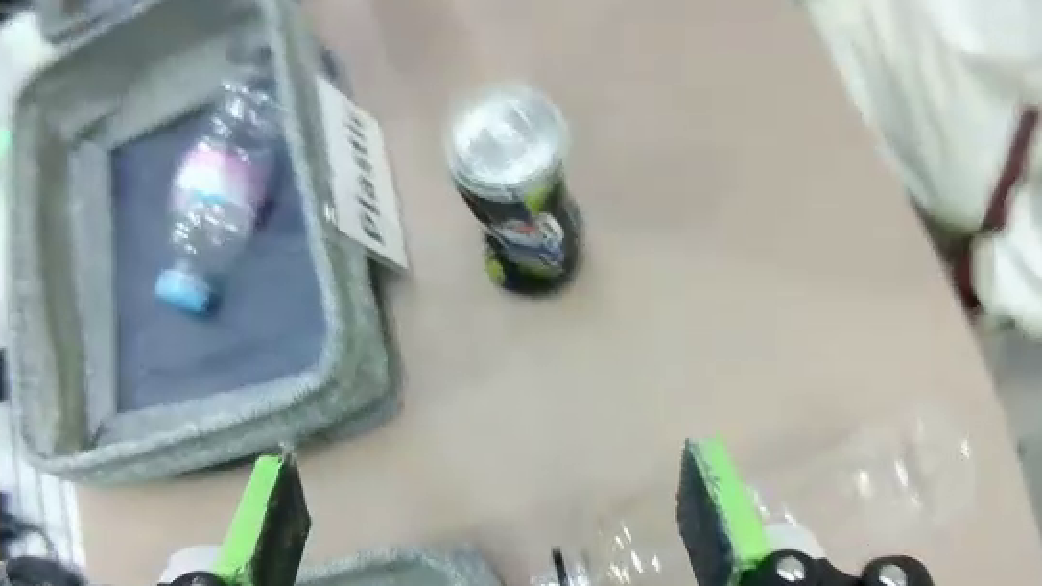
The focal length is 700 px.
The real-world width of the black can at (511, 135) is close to 4.8 centimetres.
